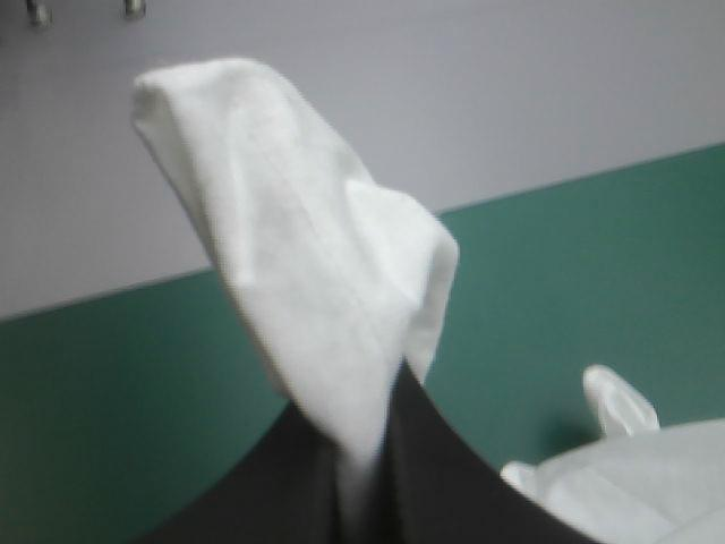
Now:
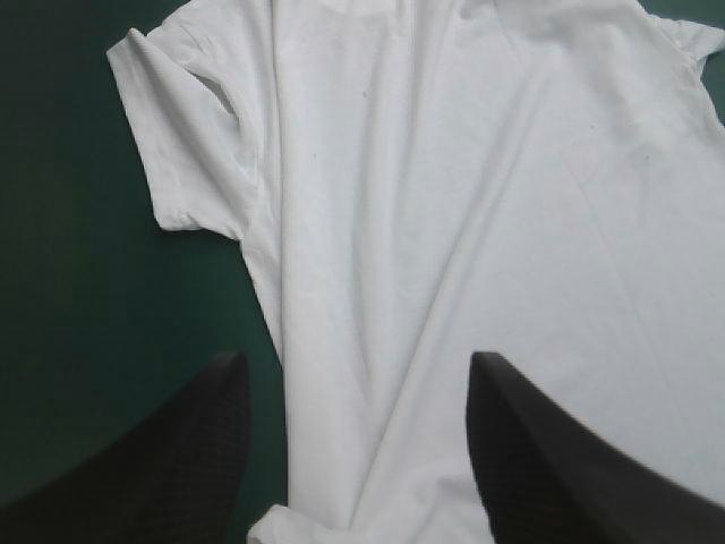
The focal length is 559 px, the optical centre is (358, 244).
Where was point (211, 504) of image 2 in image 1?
on the gripper
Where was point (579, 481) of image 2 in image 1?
on the gripper
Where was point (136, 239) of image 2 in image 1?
out of view
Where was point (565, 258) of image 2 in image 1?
out of view
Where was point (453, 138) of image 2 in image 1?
out of view
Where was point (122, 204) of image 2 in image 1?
out of view
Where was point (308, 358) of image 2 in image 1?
out of view
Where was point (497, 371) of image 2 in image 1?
on the gripper
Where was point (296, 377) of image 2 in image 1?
out of view
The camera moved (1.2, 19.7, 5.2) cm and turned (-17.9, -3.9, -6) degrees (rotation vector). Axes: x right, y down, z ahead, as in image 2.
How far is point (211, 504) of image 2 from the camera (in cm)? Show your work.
In image 1: it moves with the camera, so can't triangulate
Depth ≈ 9.3 cm
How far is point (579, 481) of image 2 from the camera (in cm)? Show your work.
In image 1: it moves with the camera, so can't triangulate
Depth ≈ 7.2 cm
